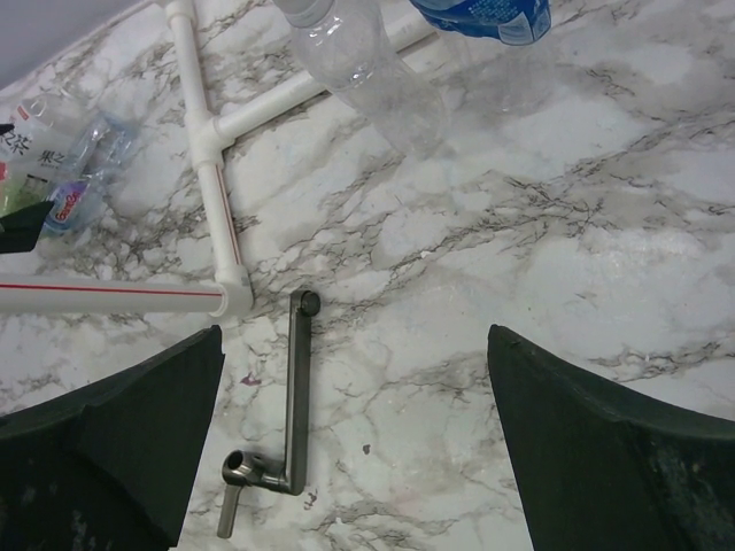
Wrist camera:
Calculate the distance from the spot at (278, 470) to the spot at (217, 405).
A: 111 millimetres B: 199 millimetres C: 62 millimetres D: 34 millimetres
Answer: A
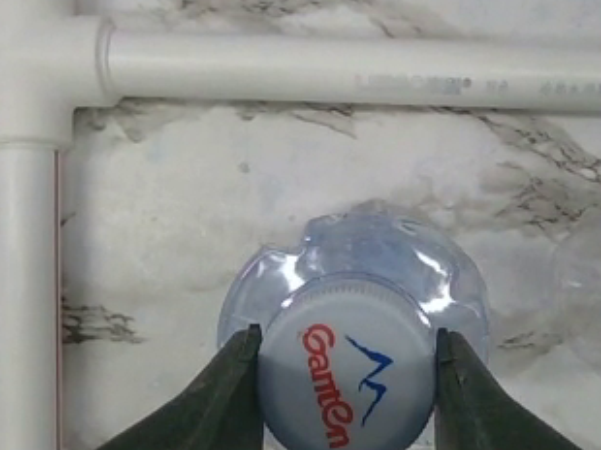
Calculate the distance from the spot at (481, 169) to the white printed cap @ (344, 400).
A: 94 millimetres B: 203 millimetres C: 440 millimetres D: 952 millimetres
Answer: B
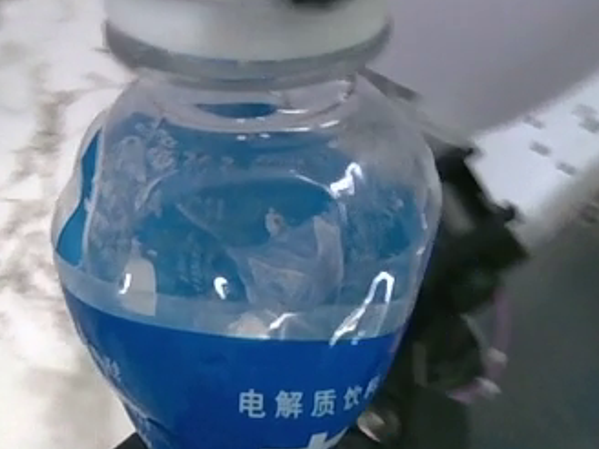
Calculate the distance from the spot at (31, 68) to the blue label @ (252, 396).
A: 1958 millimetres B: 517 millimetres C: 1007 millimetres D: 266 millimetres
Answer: B
